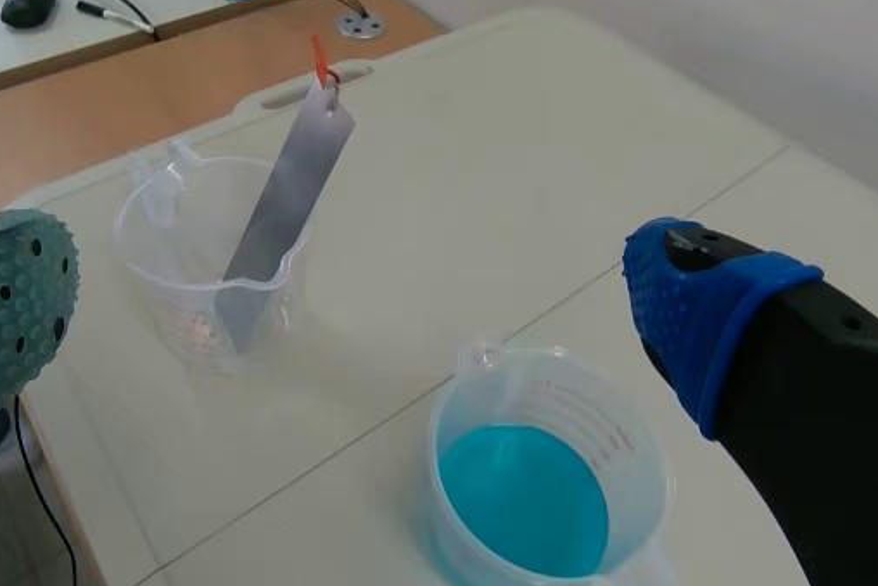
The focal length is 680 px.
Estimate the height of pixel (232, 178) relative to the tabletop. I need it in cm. 7.2 centimeters
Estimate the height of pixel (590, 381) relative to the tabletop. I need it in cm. 7.5 centimeters
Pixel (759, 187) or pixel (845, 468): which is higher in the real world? pixel (845, 468)
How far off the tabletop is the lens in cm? 31.9 centimeters
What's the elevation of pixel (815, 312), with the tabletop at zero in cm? 25.8 centimeters
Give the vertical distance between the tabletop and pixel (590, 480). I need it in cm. 2.7 centimeters
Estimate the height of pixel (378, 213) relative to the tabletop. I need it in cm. 0.0 centimeters
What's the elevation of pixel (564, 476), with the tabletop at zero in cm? 2.2 centimeters
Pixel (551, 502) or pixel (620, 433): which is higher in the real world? pixel (620, 433)
